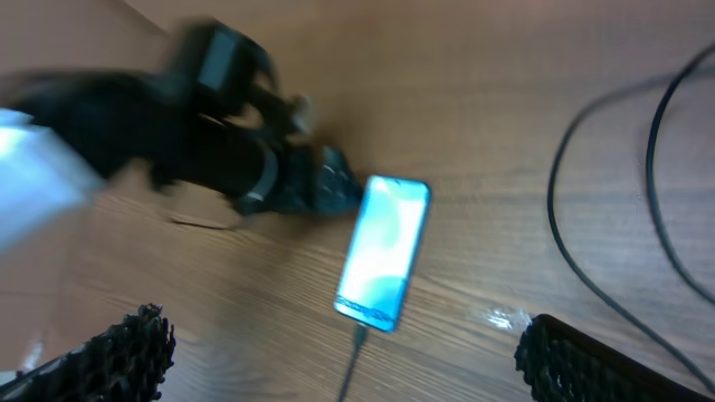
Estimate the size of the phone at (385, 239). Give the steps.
Physical size ≈ 15.9 cm
Edge pixels: (363, 321), (403, 178)
Size in the image = √((403 - 363)² + (321 - 178)²) = 148 px
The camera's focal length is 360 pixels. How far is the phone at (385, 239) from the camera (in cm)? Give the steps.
Distance = focal length × physical size / size in the image = 360 × 15.9 / 148 = 38.7 cm
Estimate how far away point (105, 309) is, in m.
0.654
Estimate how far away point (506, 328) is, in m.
0.318
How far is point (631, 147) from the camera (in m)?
0.305
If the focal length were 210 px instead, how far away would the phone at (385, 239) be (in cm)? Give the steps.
Distance = focal length × physical size / size in the image = 210 × 15.9 / 148 = 22.6 cm
